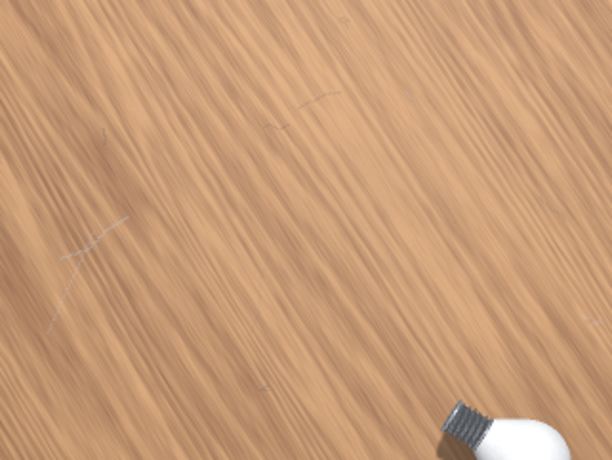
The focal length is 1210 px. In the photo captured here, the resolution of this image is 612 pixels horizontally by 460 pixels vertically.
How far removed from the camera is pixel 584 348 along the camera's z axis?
1.300ft

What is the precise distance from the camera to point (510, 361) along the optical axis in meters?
0.396

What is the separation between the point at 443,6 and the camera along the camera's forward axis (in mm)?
420

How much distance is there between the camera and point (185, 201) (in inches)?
16.05

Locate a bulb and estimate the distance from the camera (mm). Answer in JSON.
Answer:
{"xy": [515, 455], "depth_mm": 365}

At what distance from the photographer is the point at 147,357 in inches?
15.65

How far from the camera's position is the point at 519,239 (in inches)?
15.89

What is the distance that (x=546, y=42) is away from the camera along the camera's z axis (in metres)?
0.417

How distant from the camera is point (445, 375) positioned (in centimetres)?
39.5
